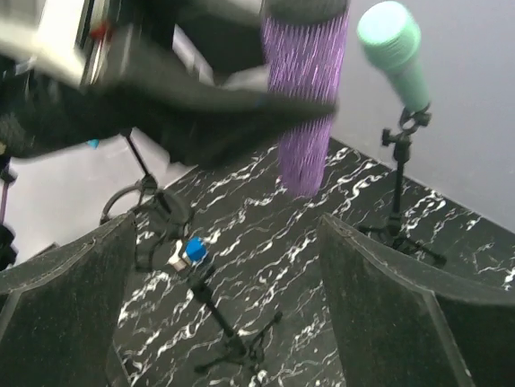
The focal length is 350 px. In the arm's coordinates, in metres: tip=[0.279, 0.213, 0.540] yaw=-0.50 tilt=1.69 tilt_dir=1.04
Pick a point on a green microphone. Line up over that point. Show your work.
Green microphone: pixel (388, 30)
Where the gripper would land: below the image
Error right in the image ~ 0.127 m
Error up in the image ~ 0.183 m
Image right, in the arm's axes = (cos(yaw), sin(yaw)) = (cos(-0.50), sin(-0.50)) = (0.878, -0.479)
Image up, in the arm's axes = (-sin(yaw), cos(yaw)) = (0.479, 0.878)
Move = error right * image right + error up * image up = 0.127 * (0.878, -0.479) + 0.183 * (0.479, 0.878) = (0.199, 0.100) m
Target = tip + move = (0.279, 0.213) + (0.199, 0.100) = (0.478, 0.313) m
Length of the move = sqrt(0.199**2 + 0.100**2) = 0.223 m
Lined up before moving (within 0.02 m)? 0.223 >= 0.02, so no
